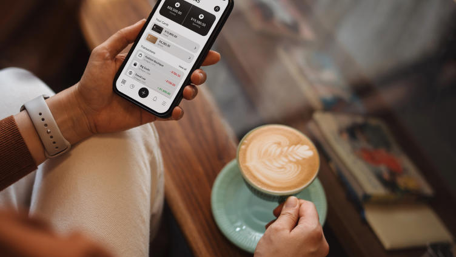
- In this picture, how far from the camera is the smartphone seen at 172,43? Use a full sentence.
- The estimated depth of the smartphone seen at 172,43 from the camera is 60 centimetres.
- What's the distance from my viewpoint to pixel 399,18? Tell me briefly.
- The scene depth at pixel 399,18 is 79 centimetres.
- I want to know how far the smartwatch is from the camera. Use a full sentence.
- Relative to the camera, the smartwatch sits at a depth of 58 centimetres.
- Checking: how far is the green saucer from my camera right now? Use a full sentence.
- Relative to the camera, the green saucer sits at a depth of 62 centimetres.
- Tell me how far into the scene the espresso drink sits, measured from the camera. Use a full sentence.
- Seen from the camera, the espresso drink lies at a depth of 57 centimetres.
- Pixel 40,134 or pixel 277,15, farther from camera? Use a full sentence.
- Of pixel 40,134 and pixel 277,15, the one with the larger depth is pixel 277,15.
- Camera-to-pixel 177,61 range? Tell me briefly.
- Measured from the camera, pixel 177,61 is 60 centimetres away.
